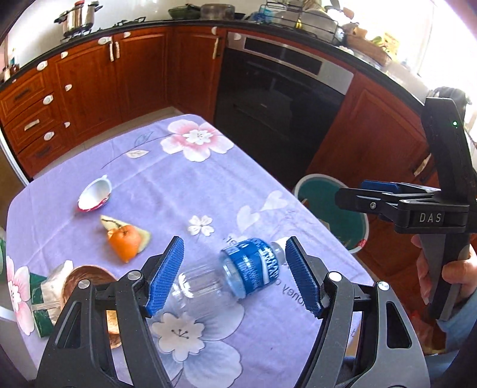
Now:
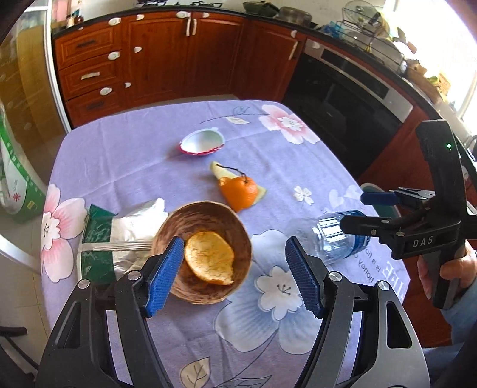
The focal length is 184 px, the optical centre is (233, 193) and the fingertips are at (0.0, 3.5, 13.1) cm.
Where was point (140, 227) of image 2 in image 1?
[57, 289]
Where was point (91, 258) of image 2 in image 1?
[40, 314]
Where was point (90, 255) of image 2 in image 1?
[38, 312]
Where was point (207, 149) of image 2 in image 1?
[98, 202]
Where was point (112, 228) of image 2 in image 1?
[42, 291]
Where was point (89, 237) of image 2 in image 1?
[32, 300]
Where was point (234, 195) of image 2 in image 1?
[118, 247]
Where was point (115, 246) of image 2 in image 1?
[47, 305]
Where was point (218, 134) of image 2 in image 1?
[106, 182]
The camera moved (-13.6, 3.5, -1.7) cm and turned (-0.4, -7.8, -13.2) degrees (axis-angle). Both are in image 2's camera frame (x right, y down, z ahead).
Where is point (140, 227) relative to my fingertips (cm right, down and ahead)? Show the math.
Same point in image 1: (57, 289)
Lens distortion: too large to triangulate
Depth: about 18.0 cm
Right of the camera: about -10.1 cm
Down from the camera: about 3.7 cm
Offset = (right, down, depth) - fingertips = (-10.1, 3.7, 18.0) - (0.0, 3.5, 13.1) = (-10.1, 0.2, 4.9) cm
If I closed now, would that point be between the fingertips? no
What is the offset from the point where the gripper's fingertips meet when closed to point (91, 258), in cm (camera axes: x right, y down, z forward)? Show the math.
Same point in image 1: (40, 314)
Lens distortion: too large to triangulate
Depth: about 14.6 cm
Right of the camera: about -15.3 cm
Down from the camera: about 7.0 cm
Offset = (right, down, depth) - fingertips = (-15.3, 7.0, 14.6) - (0.0, 3.5, 13.1) = (-15.3, 3.5, 1.5) cm
If I closed now, would that point be between the fingertips? no
